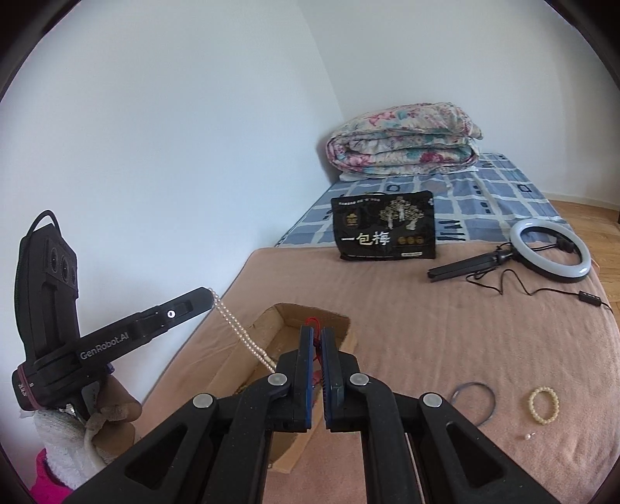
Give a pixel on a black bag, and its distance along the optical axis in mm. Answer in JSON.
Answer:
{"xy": [385, 232], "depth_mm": 512}

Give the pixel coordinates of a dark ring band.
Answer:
[474,403]

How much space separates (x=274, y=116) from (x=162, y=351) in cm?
89.1

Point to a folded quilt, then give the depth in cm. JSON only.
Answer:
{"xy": [402, 138], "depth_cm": 89.9}

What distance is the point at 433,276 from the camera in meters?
0.433

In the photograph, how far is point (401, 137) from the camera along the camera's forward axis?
0.898 m

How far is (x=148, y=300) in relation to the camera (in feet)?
1.498

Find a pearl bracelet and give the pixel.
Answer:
[543,405]

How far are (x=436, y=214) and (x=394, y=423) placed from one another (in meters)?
0.741

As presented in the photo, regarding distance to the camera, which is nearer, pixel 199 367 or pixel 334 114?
pixel 199 367

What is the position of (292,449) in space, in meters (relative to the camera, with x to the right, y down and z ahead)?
(-0.024, 0.219, 0.228)

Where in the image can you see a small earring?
[527,435]

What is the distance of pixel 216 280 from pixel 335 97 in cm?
136.4

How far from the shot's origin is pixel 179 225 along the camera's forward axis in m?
0.526

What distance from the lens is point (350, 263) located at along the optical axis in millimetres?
577

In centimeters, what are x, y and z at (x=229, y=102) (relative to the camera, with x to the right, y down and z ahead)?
(-26.6, -54.0, 59.8)

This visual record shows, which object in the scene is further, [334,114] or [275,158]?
[334,114]

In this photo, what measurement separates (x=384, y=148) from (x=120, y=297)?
1.125 meters

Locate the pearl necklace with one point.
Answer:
[236, 330]

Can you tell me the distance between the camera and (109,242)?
36.7 centimetres

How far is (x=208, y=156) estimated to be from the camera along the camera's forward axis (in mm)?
573

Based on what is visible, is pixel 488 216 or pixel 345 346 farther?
pixel 488 216

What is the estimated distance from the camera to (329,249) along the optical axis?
2.120ft
